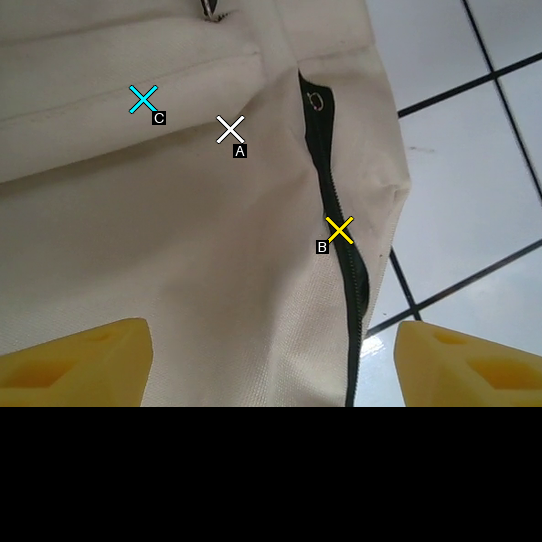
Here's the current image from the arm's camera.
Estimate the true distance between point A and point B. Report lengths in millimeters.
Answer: 70
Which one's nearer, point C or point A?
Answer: point C
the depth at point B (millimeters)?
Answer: 170
